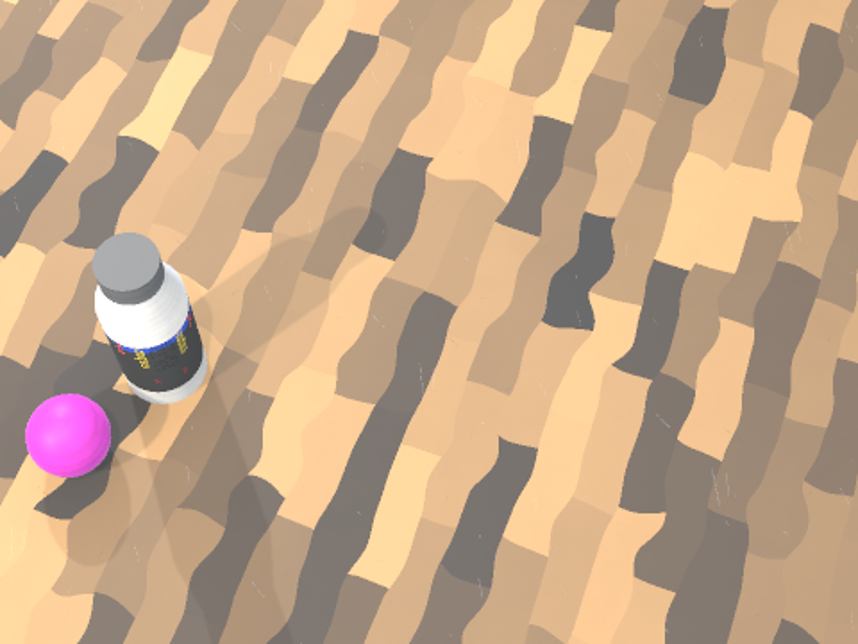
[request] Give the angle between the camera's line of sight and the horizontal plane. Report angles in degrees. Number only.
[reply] 63
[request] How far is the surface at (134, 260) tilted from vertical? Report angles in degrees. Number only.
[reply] 90
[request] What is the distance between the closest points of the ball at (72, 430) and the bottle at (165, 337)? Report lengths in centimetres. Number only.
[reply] 2.0
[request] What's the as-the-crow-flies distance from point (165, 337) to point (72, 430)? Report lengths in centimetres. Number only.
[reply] 6.5
